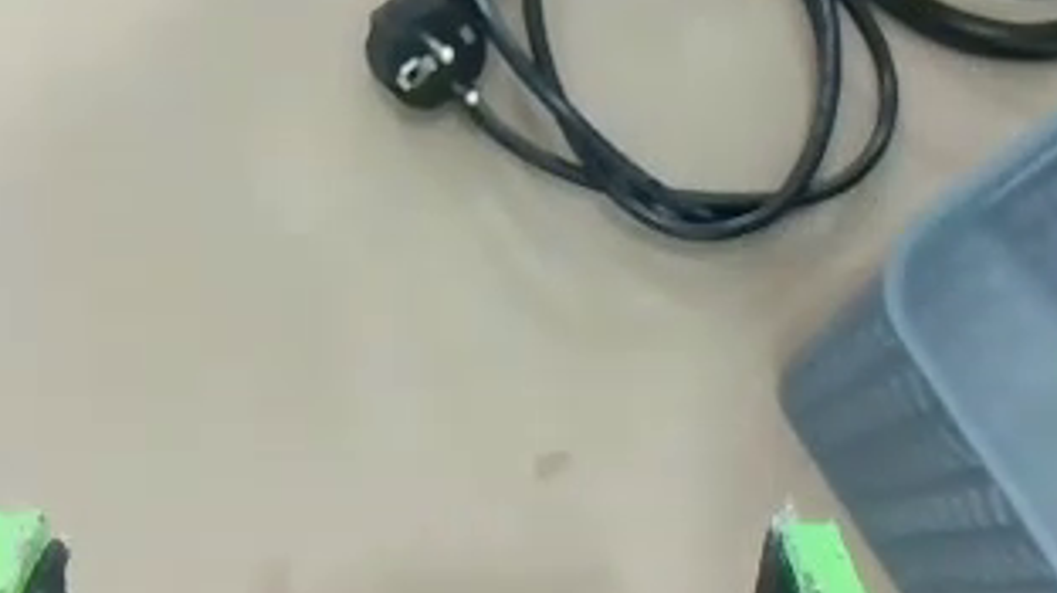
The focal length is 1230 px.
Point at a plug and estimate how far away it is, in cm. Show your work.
Position in the image: (425, 35)
Opposite edges: (389, 0), (460, 95)
Span in pixels = sqrt((460 - 389)^2 + (95 - 0)^2) = 119 px
Actual span ≈ 3.9 cm
Depth = focal length * actual span / span in pixels = 1230 * 3.9 / 119 = 40.3 cm
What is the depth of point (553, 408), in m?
0.395
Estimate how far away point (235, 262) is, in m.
0.401
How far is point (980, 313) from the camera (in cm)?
41.5
